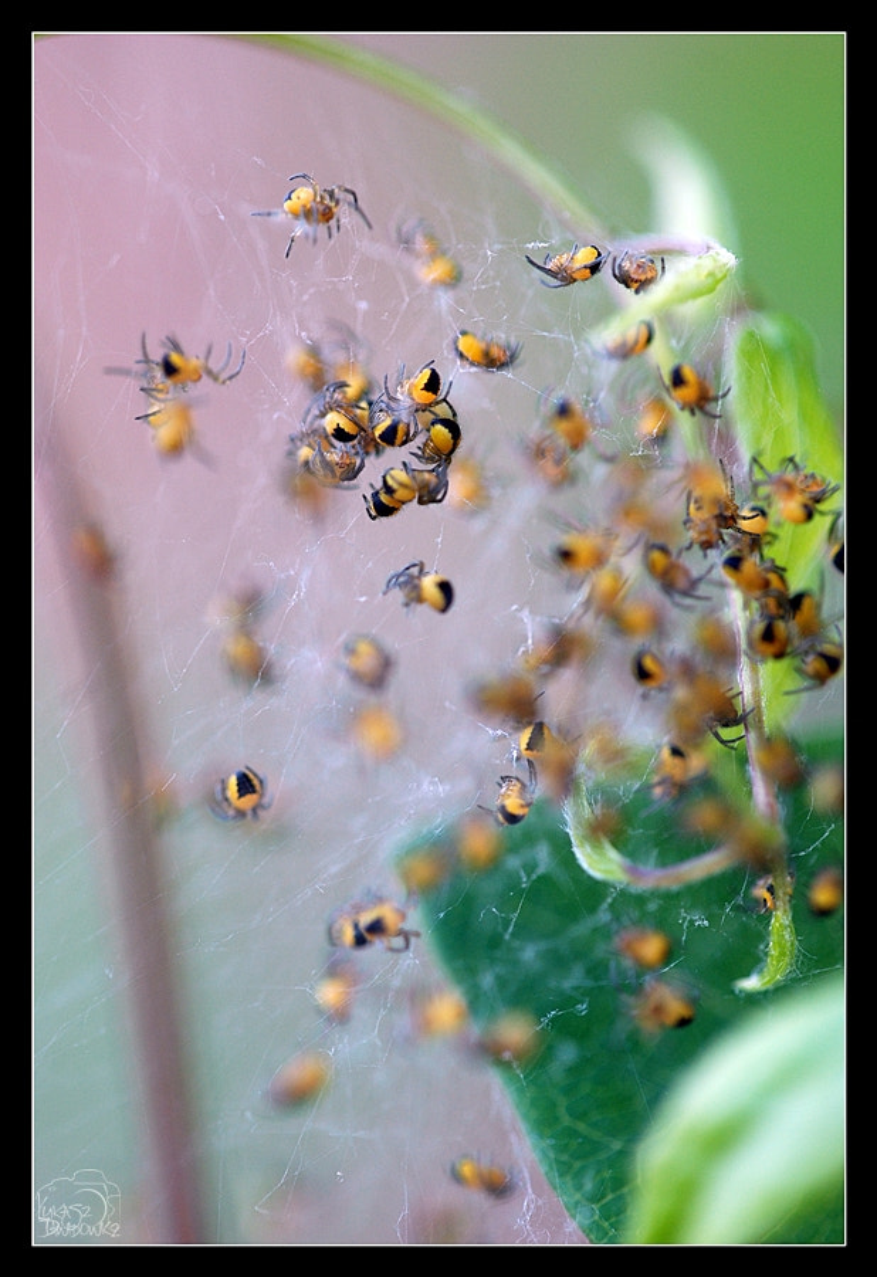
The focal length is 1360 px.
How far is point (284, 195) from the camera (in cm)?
4.7
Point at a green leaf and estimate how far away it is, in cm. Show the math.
Pixel: (598, 988)
Edges: (517, 1107), (836, 741)
Size in the image = sqrt((836 - 517)^2 + (1107 - 741)^2) = 486 px
True size ≈ 1.7 cm
Depth = focal length * true size / size in the image = 1360 * 1.7 / 486 = 4.8 cm
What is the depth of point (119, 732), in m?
0.05
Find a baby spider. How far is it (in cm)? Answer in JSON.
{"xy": [314, 207], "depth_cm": 4.7}
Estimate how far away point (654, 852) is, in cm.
4.8
